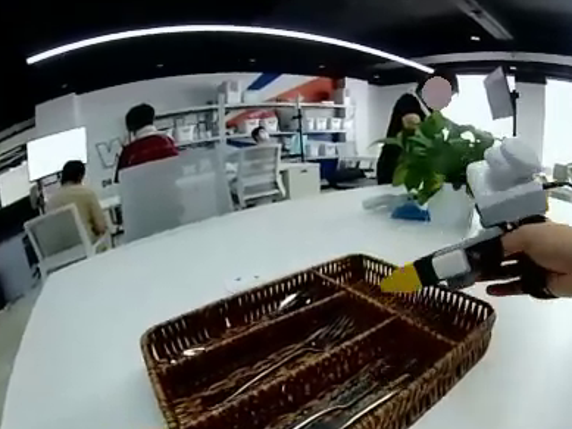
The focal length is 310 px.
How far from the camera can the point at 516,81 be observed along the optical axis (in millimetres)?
3393

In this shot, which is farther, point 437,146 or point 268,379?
point 437,146

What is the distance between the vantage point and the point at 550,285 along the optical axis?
0.193 m

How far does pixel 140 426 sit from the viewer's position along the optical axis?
23.7 cm

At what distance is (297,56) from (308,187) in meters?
2.872

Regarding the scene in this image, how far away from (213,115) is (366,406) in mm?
4624

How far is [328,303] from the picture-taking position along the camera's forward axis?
0.372m

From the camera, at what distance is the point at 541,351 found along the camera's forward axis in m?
0.250

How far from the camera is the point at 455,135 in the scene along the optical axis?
69.2 cm

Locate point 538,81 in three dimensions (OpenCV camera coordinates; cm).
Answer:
(337.1, -222.7, 310.0)

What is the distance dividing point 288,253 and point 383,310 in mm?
357

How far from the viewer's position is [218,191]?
4.078ft

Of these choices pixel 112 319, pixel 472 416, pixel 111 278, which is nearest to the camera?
pixel 472 416

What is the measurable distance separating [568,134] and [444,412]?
15.432ft

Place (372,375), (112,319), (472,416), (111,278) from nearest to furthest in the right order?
(472,416), (372,375), (112,319), (111,278)

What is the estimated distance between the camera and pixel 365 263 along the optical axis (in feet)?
1.579

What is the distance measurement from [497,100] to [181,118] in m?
3.883

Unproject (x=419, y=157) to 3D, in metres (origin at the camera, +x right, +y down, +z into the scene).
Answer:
(0.335, -0.159, 0.746)

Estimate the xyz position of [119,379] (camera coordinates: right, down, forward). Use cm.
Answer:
(-22.1, 18.6, 31.1)

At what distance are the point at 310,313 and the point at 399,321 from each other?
107 mm

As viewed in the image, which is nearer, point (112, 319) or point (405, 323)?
point (405, 323)

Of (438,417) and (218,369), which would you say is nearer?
(438,417)

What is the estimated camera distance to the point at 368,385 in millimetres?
261
